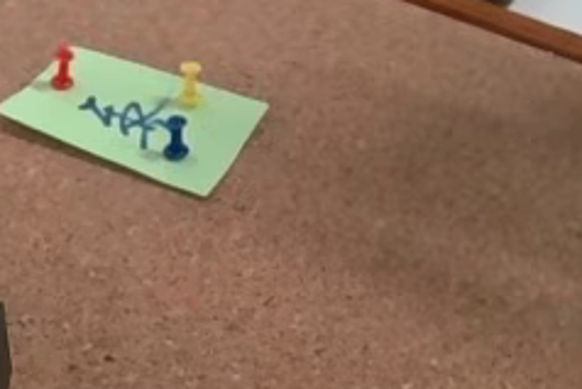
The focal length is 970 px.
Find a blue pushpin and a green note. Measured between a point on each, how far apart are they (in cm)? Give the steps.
Blue pushpin: pixel (177, 148), depth ~ 28.3 cm
Green note: pixel (111, 116), depth ~ 29.4 cm
Difference in the image plane ~ 2.3 cm
Depth difference = 29.4 - 28.3 = 1.1 cm
Distance = sqrt(difference in the image plane**2 + depth difference**2) = sqrt(2.3**2 + 1.1**2) = 2.5 cm
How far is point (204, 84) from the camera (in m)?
0.32
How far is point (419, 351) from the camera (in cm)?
24.0
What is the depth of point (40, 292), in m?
0.24
